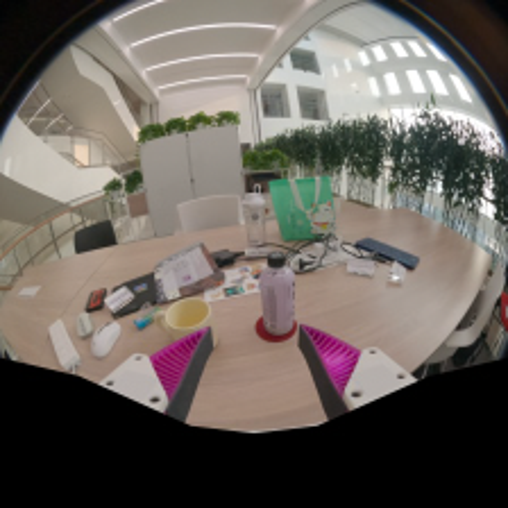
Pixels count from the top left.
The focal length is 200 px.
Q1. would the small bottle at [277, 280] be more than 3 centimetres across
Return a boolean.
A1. True

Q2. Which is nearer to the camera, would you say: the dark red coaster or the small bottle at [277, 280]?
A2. The small bottle is the nearer one.

